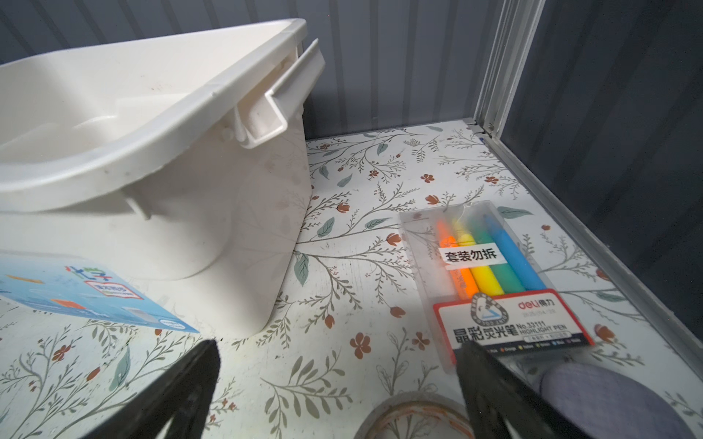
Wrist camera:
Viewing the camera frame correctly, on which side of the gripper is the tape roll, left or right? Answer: right
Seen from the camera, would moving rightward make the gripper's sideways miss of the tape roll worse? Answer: no
